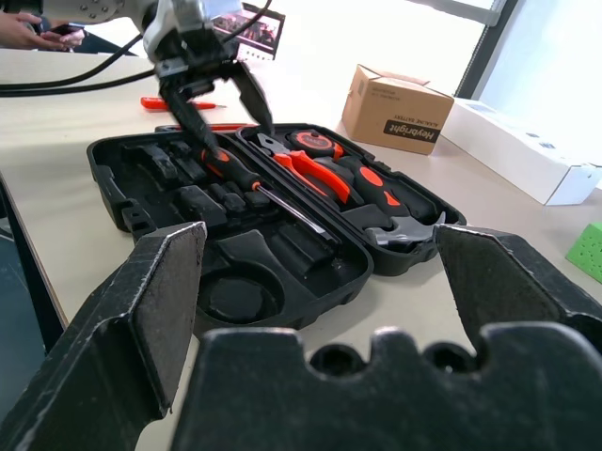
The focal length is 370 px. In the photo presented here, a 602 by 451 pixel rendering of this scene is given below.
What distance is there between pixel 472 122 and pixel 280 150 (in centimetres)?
43.2

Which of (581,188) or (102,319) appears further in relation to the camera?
(581,188)

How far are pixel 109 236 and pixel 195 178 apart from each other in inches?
3.37

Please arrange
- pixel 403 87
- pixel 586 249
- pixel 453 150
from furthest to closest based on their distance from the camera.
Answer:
pixel 453 150, pixel 403 87, pixel 586 249

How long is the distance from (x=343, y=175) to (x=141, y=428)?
0.339 metres

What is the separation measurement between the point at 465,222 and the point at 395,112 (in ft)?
0.792

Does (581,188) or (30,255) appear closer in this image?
(30,255)

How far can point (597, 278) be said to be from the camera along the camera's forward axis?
367 mm

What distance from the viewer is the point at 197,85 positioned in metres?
0.325

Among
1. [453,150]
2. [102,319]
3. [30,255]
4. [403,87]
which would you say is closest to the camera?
[102,319]

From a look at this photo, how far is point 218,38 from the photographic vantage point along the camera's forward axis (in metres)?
0.306

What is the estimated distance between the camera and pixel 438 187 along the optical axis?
0.496m

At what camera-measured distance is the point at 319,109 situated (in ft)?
2.124

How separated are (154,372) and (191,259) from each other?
0.104ft

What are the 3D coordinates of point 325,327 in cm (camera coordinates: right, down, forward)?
(2.0, 6.8, 24.6)

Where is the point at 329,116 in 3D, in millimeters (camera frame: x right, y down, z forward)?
(56, -185, 628)

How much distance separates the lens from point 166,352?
0.069 meters

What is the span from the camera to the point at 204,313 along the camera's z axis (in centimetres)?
20.4

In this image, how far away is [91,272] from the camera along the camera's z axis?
24.6 cm

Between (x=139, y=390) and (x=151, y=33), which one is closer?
(x=139, y=390)

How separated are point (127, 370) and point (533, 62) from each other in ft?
3.109

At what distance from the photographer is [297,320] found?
0.729 feet

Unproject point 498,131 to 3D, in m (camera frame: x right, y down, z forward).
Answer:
(0.331, -0.155, 0.605)
